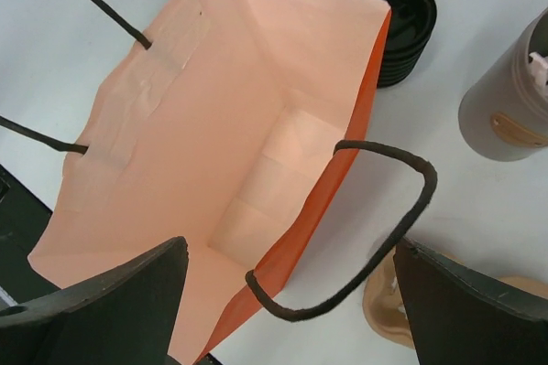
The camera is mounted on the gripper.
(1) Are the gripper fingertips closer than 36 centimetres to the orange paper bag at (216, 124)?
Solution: yes
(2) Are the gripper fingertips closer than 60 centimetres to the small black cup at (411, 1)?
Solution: yes
